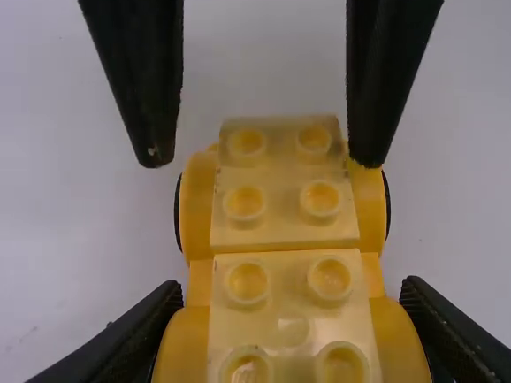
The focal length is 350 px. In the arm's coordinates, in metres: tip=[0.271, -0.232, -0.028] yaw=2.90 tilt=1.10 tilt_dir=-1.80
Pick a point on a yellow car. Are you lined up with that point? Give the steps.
Yellow car: at (285, 224)
Where the gripper would land if lowered vertically: (292, 299)
Gap right in the image ≈ 0.000 m
Gap up in the image ≈ 0.009 m
Image right, in the arm's axes = (cos(yaw), sin(yaw)) = (cos(2.90), sin(2.90)) = (-0.971, 0.239)
Image up, in the arm's axes = (-sin(yaw), cos(yaw)) = (-0.239, -0.971)
Move = gap right * image right + gap up * image up = 0.000 * (-0.971, 0.239) + 0.009 * (-0.239, -0.971) = (-0.002, -0.009) m
New position = tip + move = (0.271, -0.232) + (-0.002, -0.009) = (0.269, -0.241) m
Distance to move = sqrt((-0.002)^2 + (-0.009)^2) = 0.009 m
Lined up (within 0.02 m)? 0.009 < 0.02, so yes
